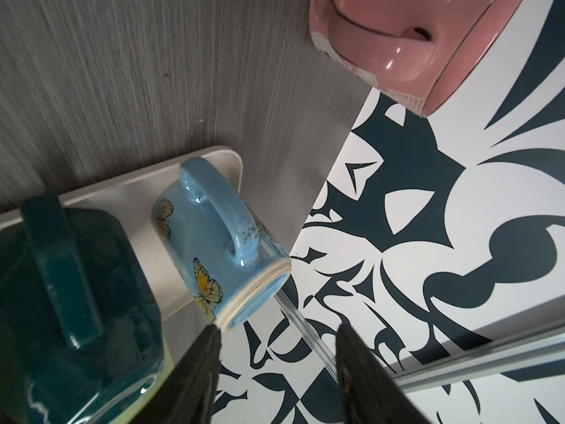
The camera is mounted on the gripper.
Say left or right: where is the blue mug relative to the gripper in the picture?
Left
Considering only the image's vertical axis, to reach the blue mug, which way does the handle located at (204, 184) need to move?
Down
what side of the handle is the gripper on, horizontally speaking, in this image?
Right
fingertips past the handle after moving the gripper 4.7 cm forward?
No
